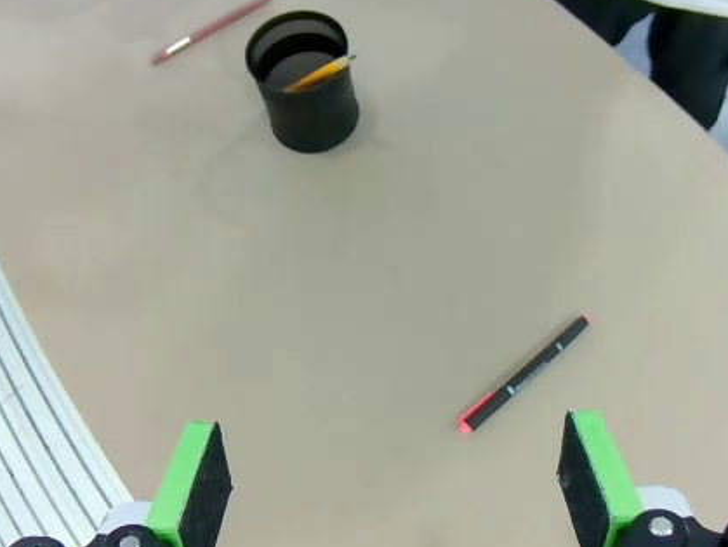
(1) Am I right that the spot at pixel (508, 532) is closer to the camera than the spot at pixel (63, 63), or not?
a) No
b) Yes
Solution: b)
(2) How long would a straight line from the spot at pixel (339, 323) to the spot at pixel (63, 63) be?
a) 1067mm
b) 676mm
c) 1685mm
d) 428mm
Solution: d)
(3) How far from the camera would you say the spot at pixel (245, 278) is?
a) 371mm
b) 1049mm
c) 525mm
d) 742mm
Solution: c)
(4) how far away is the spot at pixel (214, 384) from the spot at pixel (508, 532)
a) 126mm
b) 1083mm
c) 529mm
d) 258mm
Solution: d)
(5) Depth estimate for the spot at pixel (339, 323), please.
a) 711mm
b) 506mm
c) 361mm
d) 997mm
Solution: b)
